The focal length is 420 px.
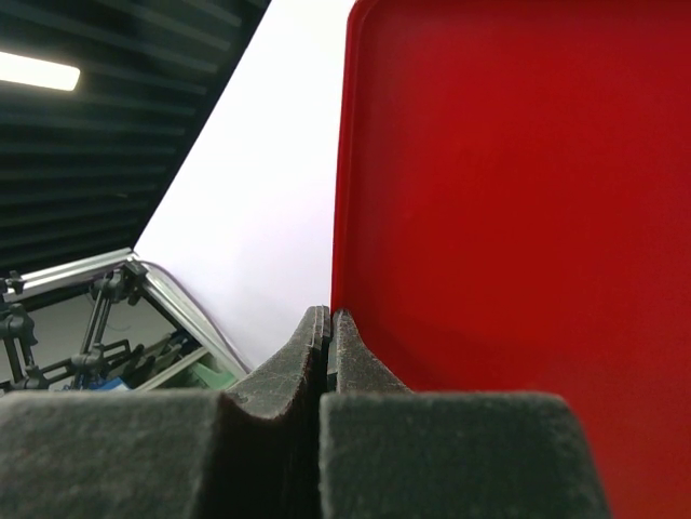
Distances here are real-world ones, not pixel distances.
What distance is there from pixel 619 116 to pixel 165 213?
3.790 feet

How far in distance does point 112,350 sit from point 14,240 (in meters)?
3.211

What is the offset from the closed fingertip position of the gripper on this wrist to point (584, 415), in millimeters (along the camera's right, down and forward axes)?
(93, 37, 6)

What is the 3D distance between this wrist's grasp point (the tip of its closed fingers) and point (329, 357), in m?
0.049

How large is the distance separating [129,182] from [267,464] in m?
4.661

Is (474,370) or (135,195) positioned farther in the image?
(135,195)

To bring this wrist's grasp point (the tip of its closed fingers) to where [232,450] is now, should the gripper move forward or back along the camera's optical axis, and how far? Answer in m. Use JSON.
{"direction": "back", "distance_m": 0.107}

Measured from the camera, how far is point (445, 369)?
0.507 ft

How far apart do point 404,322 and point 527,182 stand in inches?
2.52

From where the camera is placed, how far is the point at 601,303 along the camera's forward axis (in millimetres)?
148

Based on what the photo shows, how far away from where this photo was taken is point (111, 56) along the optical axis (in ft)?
10.252

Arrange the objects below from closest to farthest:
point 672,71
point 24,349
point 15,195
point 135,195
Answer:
point 672,71 < point 24,349 < point 15,195 < point 135,195

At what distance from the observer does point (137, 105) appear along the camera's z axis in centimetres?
357.4

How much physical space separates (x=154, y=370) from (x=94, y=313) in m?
3.677

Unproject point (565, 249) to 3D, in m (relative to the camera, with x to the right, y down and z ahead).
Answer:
(0.075, -0.005, 0.145)

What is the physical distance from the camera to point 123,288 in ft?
3.576

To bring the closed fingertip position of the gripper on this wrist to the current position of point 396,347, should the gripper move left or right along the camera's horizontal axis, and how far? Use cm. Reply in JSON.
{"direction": "right", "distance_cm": 2.3}

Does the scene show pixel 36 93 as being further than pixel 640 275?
Yes

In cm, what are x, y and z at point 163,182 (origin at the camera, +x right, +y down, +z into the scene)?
(-195.9, -85.0, 445.3)

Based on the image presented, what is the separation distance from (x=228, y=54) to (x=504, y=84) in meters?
4.453

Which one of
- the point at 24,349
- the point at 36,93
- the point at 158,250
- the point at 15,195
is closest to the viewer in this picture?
the point at 24,349

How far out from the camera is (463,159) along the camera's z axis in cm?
14.1

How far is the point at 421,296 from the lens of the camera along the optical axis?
15.1cm

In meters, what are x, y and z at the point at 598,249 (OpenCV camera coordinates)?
(0.086, -0.005, 0.145)

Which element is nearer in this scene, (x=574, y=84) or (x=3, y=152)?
(x=574, y=84)

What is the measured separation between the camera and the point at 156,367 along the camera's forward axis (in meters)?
4.323

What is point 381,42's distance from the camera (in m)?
0.135
